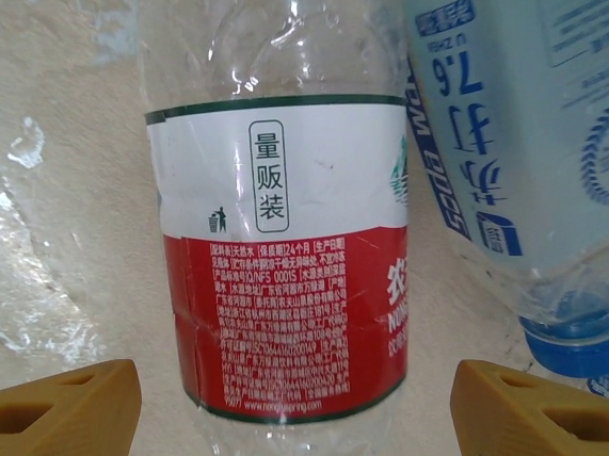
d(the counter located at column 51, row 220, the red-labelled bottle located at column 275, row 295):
4 in
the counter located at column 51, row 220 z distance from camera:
5 in
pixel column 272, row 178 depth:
3 in
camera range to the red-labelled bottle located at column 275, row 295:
3 in
